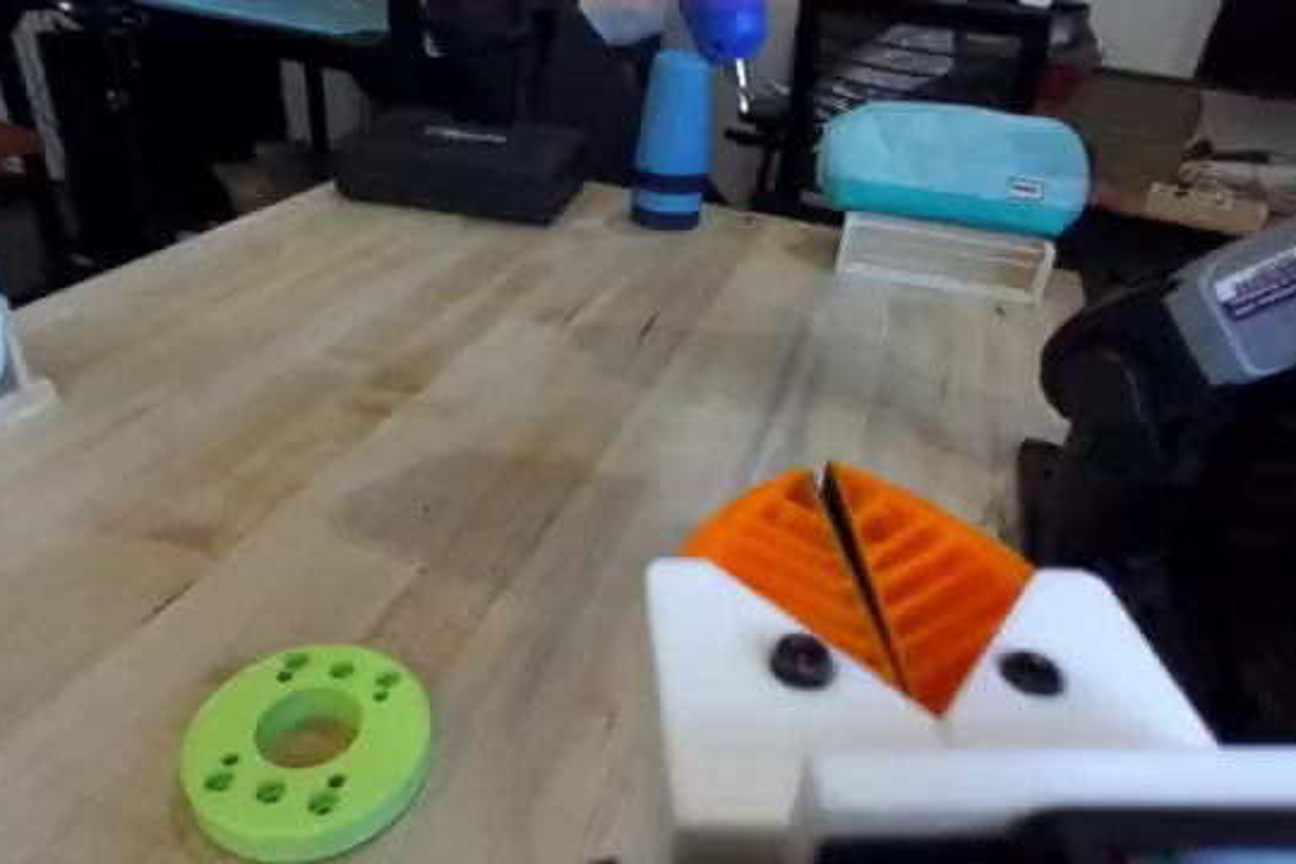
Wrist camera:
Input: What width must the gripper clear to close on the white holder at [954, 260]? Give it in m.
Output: About 0.056 m.
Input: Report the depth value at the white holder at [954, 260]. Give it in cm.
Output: Roughly 80.4 cm from the viewpoint.
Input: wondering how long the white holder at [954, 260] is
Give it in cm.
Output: I'd guess 18.6 cm.
